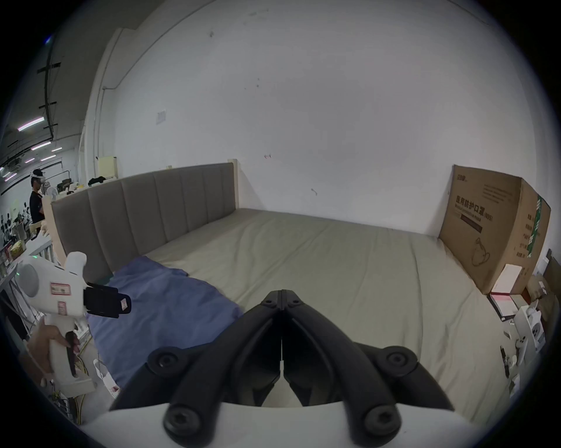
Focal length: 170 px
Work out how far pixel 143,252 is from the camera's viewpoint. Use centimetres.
57.7
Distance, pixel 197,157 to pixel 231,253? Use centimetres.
110.5
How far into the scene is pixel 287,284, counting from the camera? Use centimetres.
48.2
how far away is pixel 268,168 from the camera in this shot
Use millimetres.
1102
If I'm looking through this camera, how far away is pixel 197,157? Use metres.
1.289
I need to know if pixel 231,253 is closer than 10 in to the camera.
No
